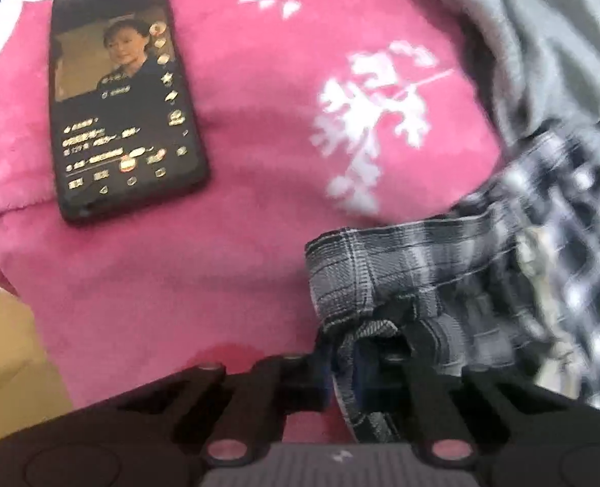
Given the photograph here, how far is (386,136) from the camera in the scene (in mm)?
221

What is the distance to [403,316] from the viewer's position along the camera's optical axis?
0.183m

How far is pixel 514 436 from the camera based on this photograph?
0.056 metres

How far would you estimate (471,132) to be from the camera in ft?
0.816

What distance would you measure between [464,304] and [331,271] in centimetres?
9.4

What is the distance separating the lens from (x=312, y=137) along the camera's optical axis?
0.205 metres

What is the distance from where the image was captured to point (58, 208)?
162mm

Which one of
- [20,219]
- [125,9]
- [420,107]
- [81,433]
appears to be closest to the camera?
[81,433]

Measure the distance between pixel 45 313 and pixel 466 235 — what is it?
0.223m

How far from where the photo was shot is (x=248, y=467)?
56mm

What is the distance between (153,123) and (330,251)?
11.0 cm

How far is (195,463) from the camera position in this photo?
0.057 metres

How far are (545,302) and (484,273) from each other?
0.060m

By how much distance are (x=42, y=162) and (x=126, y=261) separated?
0.072 meters

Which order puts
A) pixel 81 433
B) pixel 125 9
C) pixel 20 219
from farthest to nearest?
pixel 125 9, pixel 20 219, pixel 81 433

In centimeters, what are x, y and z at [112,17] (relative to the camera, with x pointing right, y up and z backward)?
(-11.7, 13.6, -18.0)

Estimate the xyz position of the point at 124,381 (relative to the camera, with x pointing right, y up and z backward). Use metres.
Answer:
(-0.083, -0.063, -0.155)

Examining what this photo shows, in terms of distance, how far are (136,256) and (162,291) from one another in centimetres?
2.1

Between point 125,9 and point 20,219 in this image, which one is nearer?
point 20,219

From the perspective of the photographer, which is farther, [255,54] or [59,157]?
[255,54]

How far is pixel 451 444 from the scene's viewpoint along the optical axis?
5.8 centimetres

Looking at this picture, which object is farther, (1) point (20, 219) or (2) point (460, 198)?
(2) point (460, 198)

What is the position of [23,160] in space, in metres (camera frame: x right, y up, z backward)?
(-0.146, 0.044, -0.157)
